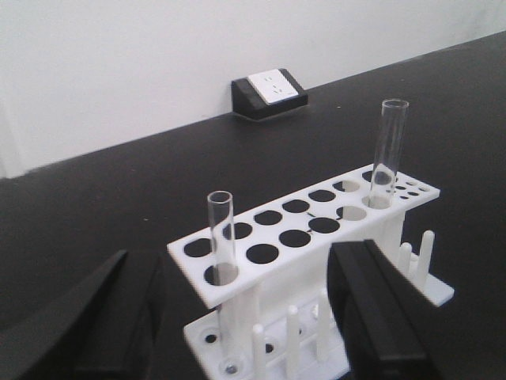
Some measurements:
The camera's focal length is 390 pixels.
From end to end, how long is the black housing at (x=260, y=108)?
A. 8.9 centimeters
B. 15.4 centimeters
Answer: B
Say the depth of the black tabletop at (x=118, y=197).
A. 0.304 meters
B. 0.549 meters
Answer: B
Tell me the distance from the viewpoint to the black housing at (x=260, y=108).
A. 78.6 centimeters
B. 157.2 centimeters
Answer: A
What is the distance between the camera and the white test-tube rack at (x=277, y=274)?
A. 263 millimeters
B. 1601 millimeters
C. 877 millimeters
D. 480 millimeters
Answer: A
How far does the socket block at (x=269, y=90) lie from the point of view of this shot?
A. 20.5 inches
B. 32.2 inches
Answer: B
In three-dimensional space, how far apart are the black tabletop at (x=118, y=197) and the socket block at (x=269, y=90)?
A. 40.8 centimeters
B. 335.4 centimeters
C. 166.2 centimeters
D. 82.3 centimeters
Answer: A
